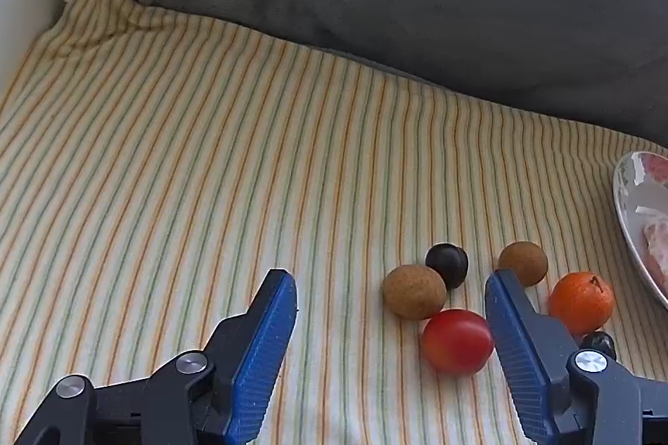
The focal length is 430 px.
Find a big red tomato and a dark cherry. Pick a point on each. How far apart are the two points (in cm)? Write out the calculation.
Big red tomato: pixel (458, 340), depth ≈ 17.5 cm
Dark cherry: pixel (447, 264), depth ≈ 20.8 cm
Offset in the image plane ≈ 2.7 cm
Depth offset = 20.8 - 17.5 = 3.3 cm
Total distance = √(offset in the image plane² + depth offset²) = √(2.7² + 3.3²) = 4.3 cm
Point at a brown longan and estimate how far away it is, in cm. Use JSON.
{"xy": [415, 291], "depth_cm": 18.9}
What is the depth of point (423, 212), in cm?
24.4
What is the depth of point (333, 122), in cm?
26.7
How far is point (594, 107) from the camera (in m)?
0.345
